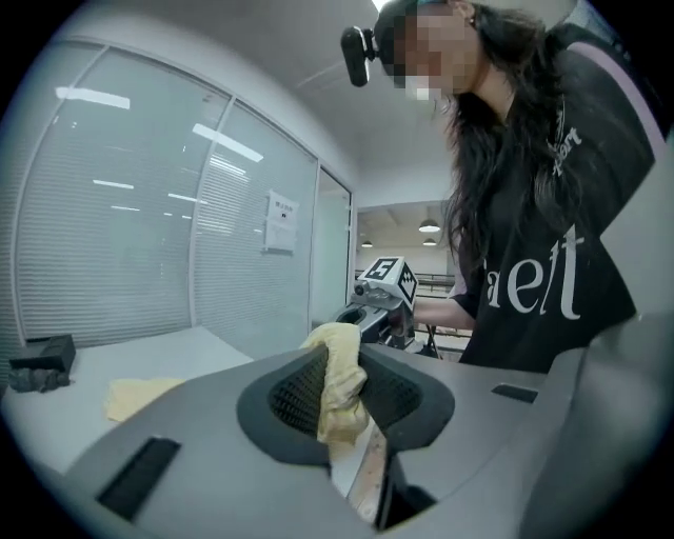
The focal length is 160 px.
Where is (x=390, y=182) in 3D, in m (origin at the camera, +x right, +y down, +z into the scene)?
(0.835, -1.402, 2.306)

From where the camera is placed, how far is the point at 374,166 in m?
2.422

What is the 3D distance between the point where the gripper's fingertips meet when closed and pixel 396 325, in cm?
14.7

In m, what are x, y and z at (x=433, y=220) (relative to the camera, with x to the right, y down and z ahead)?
(2.314, -1.200, 3.452)

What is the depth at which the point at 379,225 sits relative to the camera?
4.350m

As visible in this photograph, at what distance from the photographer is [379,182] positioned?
2.383 meters

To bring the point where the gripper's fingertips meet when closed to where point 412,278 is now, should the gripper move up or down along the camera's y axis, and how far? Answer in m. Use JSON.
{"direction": "up", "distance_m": 0.039}

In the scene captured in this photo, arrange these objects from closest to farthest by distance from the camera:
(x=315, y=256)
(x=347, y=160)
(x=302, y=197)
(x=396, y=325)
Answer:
(x=396, y=325) < (x=302, y=197) < (x=315, y=256) < (x=347, y=160)

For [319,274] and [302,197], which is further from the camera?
[319,274]

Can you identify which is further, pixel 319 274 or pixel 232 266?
pixel 319 274

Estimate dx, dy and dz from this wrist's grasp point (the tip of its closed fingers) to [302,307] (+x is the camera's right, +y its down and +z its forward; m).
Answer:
(-0.368, 0.337, 1.466)

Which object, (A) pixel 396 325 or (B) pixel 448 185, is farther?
(B) pixel 448 185

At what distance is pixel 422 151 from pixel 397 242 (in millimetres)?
2363

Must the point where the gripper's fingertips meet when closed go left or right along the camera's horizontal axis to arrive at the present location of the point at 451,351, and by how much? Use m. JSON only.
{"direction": "right", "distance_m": 1.499}

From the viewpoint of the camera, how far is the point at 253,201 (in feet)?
3.431

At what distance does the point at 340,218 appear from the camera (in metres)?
2.213

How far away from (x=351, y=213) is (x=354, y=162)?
90.8 centimetres

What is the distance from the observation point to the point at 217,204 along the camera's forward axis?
0.827 meters

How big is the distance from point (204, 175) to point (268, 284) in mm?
894

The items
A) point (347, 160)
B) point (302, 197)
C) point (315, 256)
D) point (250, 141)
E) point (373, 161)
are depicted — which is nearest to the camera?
point (250, 141)

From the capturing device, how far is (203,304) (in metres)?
0.791

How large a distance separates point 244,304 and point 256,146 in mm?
1218

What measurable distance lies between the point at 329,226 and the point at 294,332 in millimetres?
1300

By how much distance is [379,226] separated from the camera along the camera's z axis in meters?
4.354

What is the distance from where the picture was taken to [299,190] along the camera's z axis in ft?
4.699

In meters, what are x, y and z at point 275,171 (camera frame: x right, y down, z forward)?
(-0.530, -0.836, 1.170)

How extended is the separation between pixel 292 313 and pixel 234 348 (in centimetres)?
87.1
